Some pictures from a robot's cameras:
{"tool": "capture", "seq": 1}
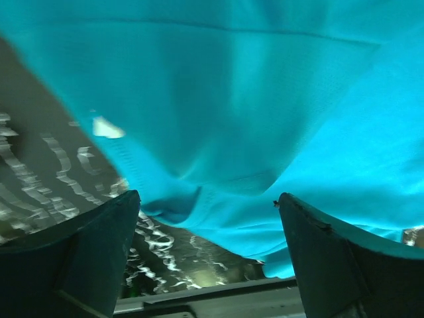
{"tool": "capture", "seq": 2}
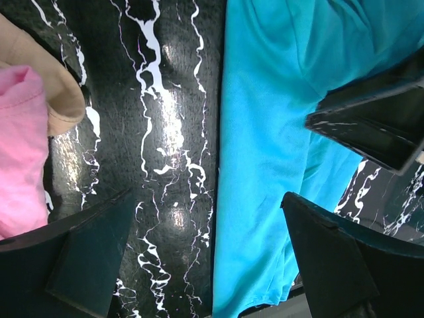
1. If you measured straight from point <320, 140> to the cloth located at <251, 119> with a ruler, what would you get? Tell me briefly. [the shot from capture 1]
Looks like 5.6 cm.
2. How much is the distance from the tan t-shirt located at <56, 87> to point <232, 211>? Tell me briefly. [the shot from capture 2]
That's roughly 20.3 cm.
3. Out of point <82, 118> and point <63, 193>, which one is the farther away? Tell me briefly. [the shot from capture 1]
Point <63, 193> is the farther one.
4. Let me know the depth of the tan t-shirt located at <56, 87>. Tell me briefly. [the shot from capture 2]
About 17.6 cm.
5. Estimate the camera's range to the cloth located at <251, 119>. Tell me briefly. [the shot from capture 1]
Estimated at 16.2 cm.
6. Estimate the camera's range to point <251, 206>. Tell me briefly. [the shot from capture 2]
I'd say 29.3 cm.
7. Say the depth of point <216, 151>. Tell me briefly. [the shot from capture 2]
About 26.5 cm.
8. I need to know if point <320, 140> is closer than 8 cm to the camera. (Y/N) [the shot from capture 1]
N
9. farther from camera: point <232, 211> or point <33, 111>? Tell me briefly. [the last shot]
Point <232, 211>, by depth.
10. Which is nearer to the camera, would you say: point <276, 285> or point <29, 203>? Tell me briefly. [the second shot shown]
Point <29, 203>, it seems.
